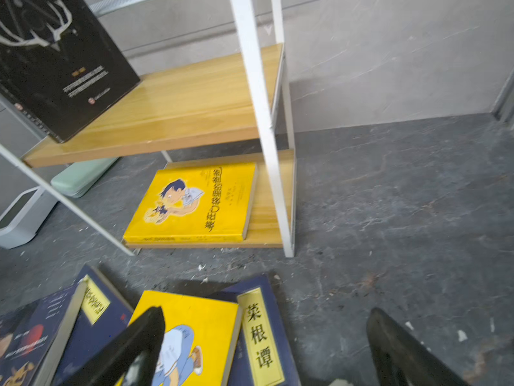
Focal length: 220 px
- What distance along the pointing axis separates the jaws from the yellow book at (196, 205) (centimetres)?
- 25.6 centimetres.
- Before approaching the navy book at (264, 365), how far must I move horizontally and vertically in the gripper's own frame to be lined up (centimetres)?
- The sideways and vertical offset from the gripper's axis to the navy book at (264, 365) is 0.2 centimetres right and 16.4 centimetres down.
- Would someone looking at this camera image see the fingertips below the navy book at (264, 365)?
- No.
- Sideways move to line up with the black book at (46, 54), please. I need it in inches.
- Roughly 9.2 inches left.
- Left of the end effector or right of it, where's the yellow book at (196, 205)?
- Hmm, left.
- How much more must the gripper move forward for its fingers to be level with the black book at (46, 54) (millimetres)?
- Around 214 millimetres to go.
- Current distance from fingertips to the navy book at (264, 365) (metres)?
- roughly 0.176 metres
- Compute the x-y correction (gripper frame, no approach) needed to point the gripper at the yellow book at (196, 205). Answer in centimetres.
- The gripper should go 11.1 centimetres left and 9.4 centimetres down.
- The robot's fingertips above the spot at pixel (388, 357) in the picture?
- Yes.
